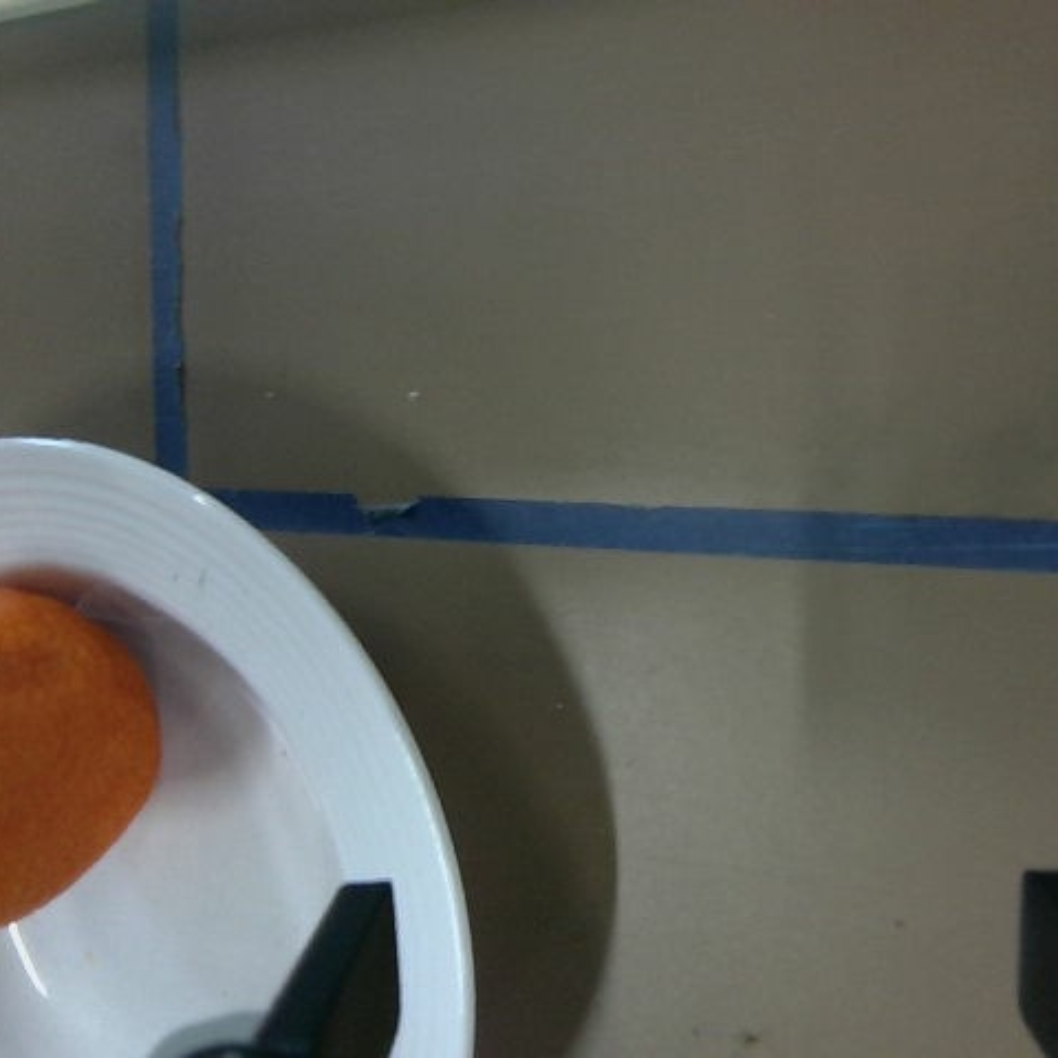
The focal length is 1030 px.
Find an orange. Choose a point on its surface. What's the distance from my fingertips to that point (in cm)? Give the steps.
Where the fingertips would meet: at (701, 898), depth ≈ 16.0 cm
Orange: at (36, 706), depth ≈ 21.8 cm
Ahead = object depth - fingertip depth = 21.8 - 16.0 = 5.8 cm
Right of the fingertips ≈ -13.8 cm
Down from the fingertips ≈ -2.0 cm
Total distance = √(ahead² + right² + down²) = √(5.8² + (-13.8)² + (-2.0)²) = 15.1 cm
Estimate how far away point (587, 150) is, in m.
0.216
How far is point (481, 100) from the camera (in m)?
0.223
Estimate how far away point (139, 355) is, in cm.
26.0
